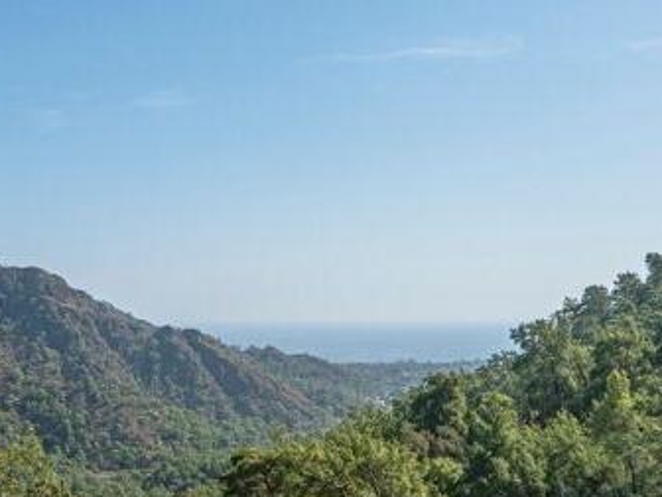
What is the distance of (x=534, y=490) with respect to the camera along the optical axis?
4263cm

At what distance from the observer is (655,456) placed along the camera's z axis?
43.3m

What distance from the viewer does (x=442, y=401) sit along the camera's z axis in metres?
58.7

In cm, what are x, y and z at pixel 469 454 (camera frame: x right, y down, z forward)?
(791, 1206, 4809)

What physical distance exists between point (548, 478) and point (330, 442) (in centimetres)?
2041

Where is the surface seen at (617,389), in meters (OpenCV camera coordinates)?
(15.00, 7.55, 44.53)

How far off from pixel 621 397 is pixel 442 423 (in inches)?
618

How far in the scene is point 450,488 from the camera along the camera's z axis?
146ft

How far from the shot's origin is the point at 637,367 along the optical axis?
60299 mm

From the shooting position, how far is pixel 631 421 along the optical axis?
43.0 metres

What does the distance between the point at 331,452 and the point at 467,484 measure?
66.5 feet

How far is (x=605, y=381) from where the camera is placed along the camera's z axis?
58.3m

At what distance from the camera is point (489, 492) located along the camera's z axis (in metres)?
43.0

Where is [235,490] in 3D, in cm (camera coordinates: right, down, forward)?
(-426, 1060, 3527)

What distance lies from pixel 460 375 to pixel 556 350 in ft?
25.5

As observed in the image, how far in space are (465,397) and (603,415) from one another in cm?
1748

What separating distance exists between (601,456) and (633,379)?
18227mm

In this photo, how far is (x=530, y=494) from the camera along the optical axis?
42637 millimetres
